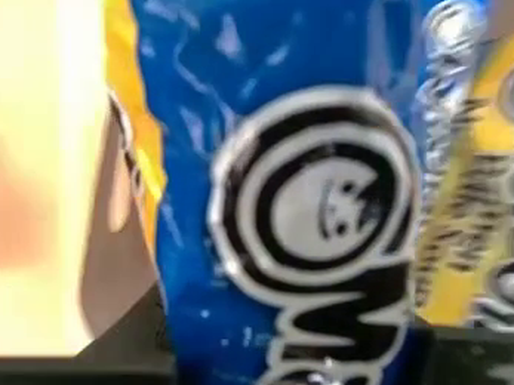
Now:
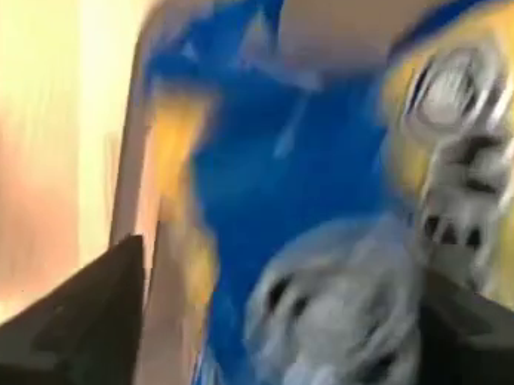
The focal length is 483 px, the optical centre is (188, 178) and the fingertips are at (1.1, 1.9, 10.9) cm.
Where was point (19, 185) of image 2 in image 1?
[6, 172]
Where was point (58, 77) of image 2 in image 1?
[41, 80]
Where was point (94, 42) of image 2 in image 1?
[72, 45]
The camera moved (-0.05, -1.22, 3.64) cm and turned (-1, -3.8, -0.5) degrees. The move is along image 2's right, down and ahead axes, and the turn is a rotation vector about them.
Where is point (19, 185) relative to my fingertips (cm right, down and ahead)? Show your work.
In image 1: (6, 172)
Lens distortion: small
Without the rotation = (6, 172) rotated by (1, 3.8, 0.5) degrees = (42, 162)
Shift in x = 42 - 19 = 23 px
Pixels from centre = 42 - 188 = -146 px
Depth = (focal length * move right - pixels from centre * move ahead) / shift = (483 * (-0.05) - (-146) * 3.64) / 23 = (-24.15 - (-531.44)) / 23 = 507.29 / 23 = 22.1 cm
Right of the camera = (x - centre x) * depth / focal length = (19 - 188) * 22.1 / 483 = -7.7 cm
Down from the camera = (y - centre y) * depth / focal length = (185 - 178) * 22.1 / 483 = 0.3 cm
From the fingertips = (right, down, depth) - fingertips = (-7.7, 0.3, 22.1) - (1.1, 1.9, 10.9) = (-8.8, -1.6, 11.2) cm
If I closed now, would that point be between the fingertips? no
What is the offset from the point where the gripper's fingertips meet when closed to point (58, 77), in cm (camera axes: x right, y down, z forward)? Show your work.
In image 1: (41, 80)
Lens distortion: small
Without the rotation = (41, 80) rotated by (1, 3.8, 0.5) degrees = (76, 72)
Shift in x = 76 - 58 = 18 px
Pixels from centre = 76 - 188 = -112 px
Depth = (focal length * move right - pixels from centre * move ahead) / shift = (483 * (-0.05) - (-112) * 3.64) / 18 = (-24.15 - (-407.68)) / 18 = 383.53 / 18 = 21.3 cm
Right of the camera = (x - centre x) * depth / focal length = (58 - 188) * 21.3 / 483 = -5.7 cm
Down from the camera = (y - centre y) * depth / focal length = (77 - 178) * 21.3 / 483 = -4.5 cm
From the fingertips = (right, down, depth) - fingertips = (-5.7, -4.5, 21.3) - (1.1, 1.9, 10.9) = (-6.8, -6.4, 10.4) cm
If I closed now, would that point be between the fingertips? no
